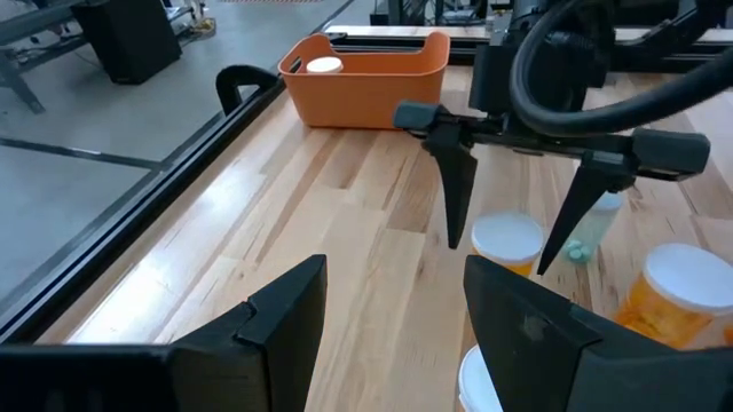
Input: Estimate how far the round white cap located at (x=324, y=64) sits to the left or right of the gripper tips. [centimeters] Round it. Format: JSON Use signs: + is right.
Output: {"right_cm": -7}
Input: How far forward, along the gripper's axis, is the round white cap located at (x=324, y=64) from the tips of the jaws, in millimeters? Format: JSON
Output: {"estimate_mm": 406}
